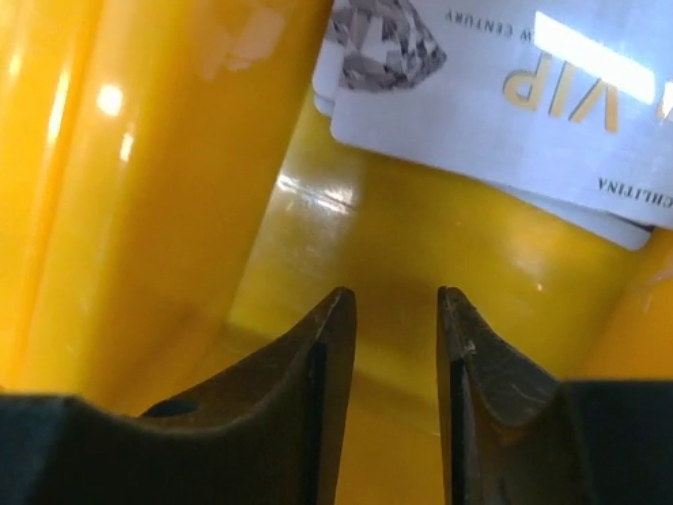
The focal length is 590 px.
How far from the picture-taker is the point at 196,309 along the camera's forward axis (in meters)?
0.142

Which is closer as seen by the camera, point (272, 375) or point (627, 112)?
point (272, 375)

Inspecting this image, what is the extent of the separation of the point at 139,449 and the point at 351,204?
0.117 m

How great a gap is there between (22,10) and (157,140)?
22 millimetres

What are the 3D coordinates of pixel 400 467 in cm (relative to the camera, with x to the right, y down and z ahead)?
(1.8, 5.9, 16.2)

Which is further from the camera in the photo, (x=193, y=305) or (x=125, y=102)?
(x=193, y=305)

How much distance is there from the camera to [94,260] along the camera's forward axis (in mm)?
88

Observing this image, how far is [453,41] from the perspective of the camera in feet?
0.403

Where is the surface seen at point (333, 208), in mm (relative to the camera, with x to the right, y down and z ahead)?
(0, -12, 159)

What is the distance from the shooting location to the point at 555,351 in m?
0.160

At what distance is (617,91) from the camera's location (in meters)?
0.119

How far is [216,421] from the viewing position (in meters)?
0.069

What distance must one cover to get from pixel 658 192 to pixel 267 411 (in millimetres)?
102

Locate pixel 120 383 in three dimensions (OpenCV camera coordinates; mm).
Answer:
(-38, 23, 112)

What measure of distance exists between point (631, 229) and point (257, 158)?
0.093 m

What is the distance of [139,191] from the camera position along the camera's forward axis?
0.282ft

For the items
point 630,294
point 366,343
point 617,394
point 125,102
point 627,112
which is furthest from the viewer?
point 366,343

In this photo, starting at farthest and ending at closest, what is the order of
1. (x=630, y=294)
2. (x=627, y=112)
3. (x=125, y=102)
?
(x=630, y=294), (x=627, y=112), (x=125, y=102)

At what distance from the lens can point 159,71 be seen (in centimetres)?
7.8

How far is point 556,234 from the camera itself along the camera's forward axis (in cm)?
14.7

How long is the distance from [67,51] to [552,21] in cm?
9.0

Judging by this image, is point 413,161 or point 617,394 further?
point 413,161
